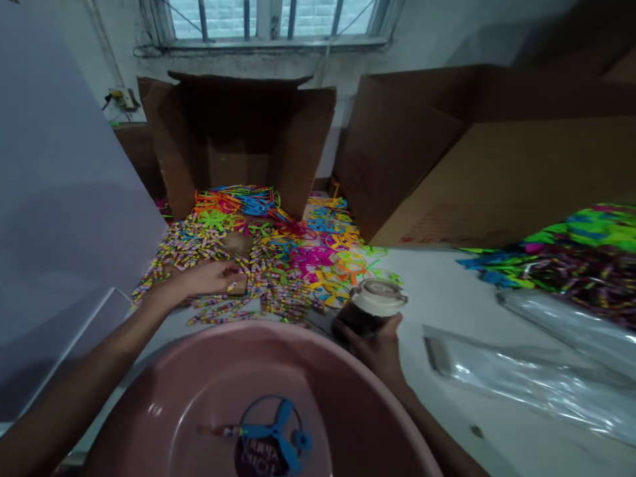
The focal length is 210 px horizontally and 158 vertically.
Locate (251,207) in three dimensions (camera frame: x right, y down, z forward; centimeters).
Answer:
(-25.4, -16.6, 79.1)

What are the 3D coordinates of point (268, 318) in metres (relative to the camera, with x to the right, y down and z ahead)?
(-0.106, 0.232, 0.450)

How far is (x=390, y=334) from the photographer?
383 millimetres

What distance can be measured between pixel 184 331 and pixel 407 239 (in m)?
0.704

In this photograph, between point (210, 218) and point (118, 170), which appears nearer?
point (118, 170)

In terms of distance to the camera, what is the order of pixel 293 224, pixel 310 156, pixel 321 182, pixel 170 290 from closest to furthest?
pixel 170 290 < pixel 310 156 < pixel 293 224 < pixel 321 182

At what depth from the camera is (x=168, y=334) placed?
1.162ft

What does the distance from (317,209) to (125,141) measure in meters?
0.856

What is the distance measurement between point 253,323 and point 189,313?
0.199 m

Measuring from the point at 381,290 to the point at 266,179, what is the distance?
0.912 metres

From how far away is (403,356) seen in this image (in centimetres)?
48.2

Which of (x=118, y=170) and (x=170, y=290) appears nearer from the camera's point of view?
(x=170, y=290)

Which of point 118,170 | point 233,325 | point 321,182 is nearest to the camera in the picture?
point 233,325

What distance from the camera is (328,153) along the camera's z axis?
1.114 meters

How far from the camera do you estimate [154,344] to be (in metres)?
0.333

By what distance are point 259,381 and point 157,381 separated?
15.5cm

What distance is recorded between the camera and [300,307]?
1.605 feet

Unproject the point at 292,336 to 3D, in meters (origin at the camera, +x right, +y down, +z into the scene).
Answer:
(-0.039, 0.206, 0.339)

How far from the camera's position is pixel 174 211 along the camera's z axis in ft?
1.988

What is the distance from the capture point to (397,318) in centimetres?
39.2

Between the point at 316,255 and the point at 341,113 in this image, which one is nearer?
the point at 316,255

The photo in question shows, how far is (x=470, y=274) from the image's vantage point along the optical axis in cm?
77.1

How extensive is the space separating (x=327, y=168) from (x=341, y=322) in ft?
3.360
